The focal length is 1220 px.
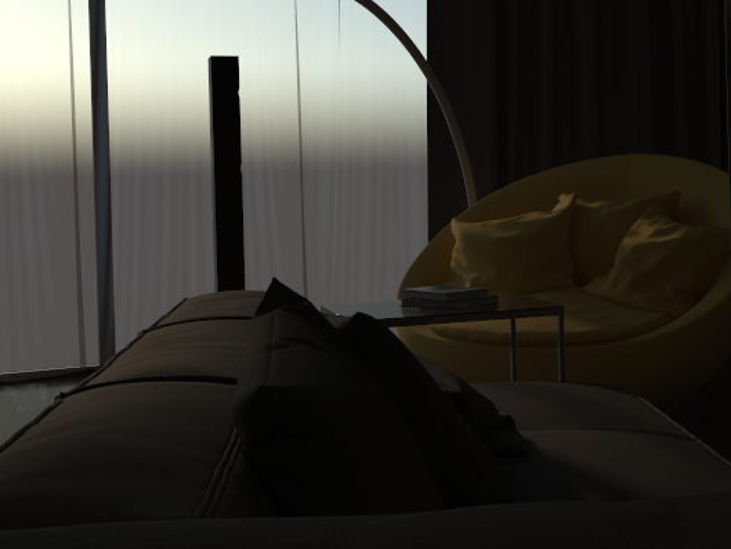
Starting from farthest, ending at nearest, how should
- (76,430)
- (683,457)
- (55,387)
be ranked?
(55,387), (683,457), (76,430)

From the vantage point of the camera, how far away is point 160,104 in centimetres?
622

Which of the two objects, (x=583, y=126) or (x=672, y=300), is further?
(x=583, y=126)

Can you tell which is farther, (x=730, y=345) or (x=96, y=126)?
(x=96, y=126)

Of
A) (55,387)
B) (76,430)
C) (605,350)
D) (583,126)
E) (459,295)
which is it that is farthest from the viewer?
(583,126)

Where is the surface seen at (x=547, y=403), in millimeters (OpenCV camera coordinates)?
(392, 278, 2622)

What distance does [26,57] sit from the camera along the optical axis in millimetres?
6030

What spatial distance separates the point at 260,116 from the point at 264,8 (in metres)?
0.57

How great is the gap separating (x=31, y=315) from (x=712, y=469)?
464 cm

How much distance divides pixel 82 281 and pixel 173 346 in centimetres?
432

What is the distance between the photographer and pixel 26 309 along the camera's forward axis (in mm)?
6186

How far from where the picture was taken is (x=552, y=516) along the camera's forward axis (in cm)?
87

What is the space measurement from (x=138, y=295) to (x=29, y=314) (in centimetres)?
50

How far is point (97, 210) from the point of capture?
20.5 feet

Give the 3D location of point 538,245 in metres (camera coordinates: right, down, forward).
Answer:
(0.68, -0.11, 4.81)

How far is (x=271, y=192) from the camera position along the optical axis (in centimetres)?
645

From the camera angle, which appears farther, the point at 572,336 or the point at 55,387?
the point at 55,387

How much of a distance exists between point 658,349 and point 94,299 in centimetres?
313

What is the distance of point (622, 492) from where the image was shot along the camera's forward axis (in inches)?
73.4

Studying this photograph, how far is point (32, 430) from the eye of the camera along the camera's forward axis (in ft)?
4.82

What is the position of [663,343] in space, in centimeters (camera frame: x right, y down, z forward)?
(103, 24, 413)

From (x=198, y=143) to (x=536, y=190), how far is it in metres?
1.93

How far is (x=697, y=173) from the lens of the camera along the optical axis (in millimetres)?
4894
